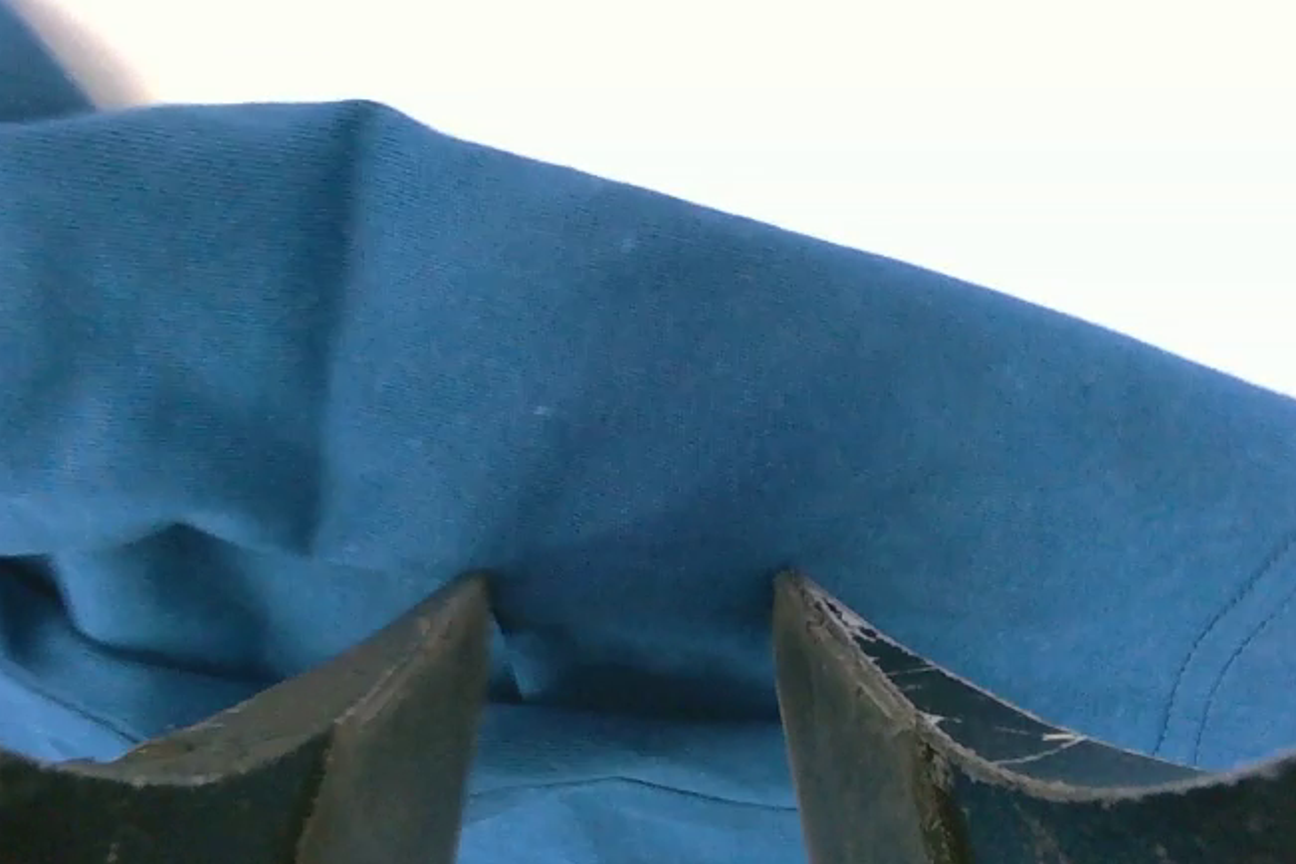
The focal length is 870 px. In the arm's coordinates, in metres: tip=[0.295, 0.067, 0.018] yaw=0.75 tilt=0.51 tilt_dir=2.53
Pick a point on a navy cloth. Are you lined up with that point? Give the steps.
Navy cloth: pixel (237, 367)
Going straight down, the gripper lands at: (626, 603)
Offset right in the image ~ -0.057 m
Offset up in the image ~ 0.043 m
Image right, in the arm's axes = (cos(yaw), sin(yaw)) = (cos(0.75), sin(0.75)) = (0.732, 0.682)
Image up, in the arm's axes = (-sin(yaw), cos(yaw)) = (-0.682, 0.732)
Move = offset right * image right + offset up * image up = -0.057 * (0.732, 0.682) + 0.043 * (-0.682, 0.732) = (-0.071, -0.007) m
New position = tip + move = (0.295, 0.067) + (-0.071, -0.007) = (0.224, 0.060) m
Length of the move = sqrt((-0.071)**2 + (-0.007)**2) = 0.071 m
Lined up (within 0.02 m)? 0.071 >= 0.02, so no
